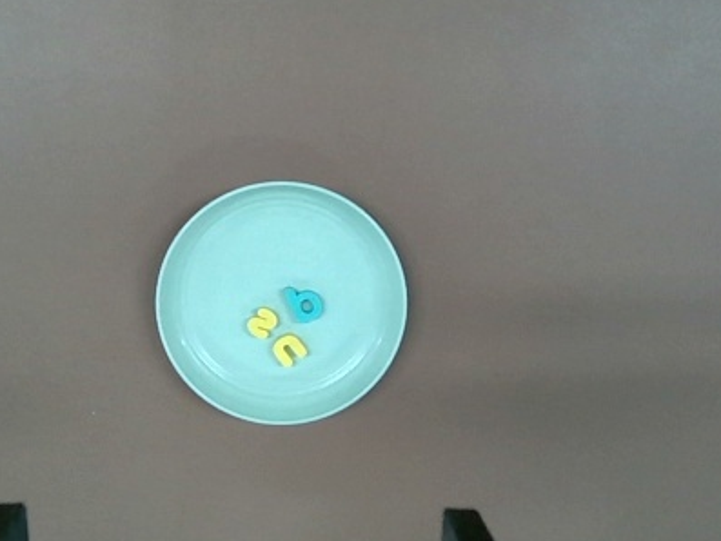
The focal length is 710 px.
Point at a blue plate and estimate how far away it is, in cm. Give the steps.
Location: (280, 302)
Endpoints: (157, 303), (405, 303)
Span in pixels = 405 - 157 = 248 px
Physical span ≈ 19.8 cm
Depth = focal length × physical span / span in pixels = 710 × 19.8 / 248 = 56.7 cm
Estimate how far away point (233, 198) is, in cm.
54.7
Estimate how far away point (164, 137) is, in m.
0.56
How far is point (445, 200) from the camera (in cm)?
56.6
